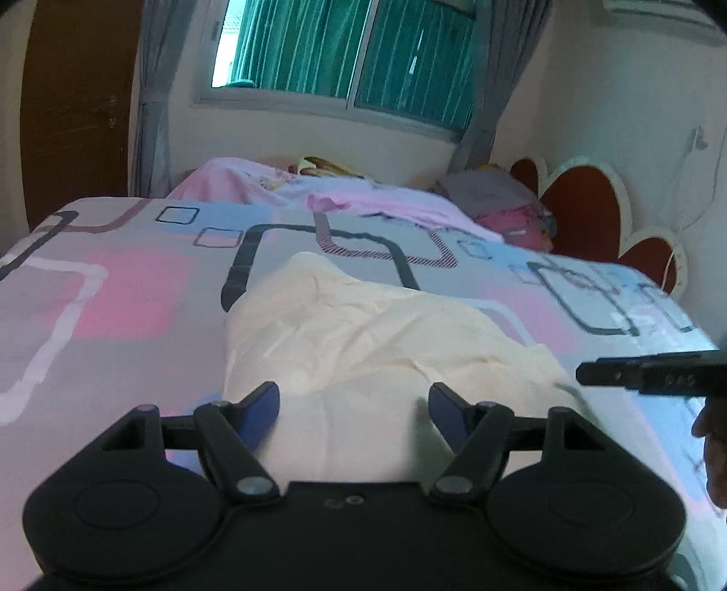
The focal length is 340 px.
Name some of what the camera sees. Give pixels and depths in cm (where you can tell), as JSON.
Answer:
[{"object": "bed", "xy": [114, 296], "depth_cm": 29.0}, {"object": "pink blanket", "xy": [255, 182], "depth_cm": 91.7}, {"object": "cream garment", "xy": [364, 328]}]

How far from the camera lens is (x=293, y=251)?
462mm

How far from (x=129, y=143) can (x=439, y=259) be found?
5.718ft

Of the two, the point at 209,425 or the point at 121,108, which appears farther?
the point at 121,108

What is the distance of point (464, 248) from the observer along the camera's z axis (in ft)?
2.079

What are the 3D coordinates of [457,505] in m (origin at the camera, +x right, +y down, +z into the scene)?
(0.019, 0.038, 0.055)

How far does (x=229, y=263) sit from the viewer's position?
0.396m

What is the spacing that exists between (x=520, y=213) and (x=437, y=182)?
1.735 ft

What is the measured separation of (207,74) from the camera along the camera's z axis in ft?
4.307

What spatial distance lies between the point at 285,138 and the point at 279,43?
0.592 meters

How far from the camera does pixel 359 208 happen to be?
0.742m

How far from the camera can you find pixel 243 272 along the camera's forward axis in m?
0.387

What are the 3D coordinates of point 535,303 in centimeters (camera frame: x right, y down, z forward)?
(29.4, -0.6, 50.3)

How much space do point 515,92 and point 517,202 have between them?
0.888 metres

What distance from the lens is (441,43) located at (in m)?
1.503

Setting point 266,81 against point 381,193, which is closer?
point 381,193

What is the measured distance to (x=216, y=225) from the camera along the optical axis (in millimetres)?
476

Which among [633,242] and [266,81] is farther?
[266,81]
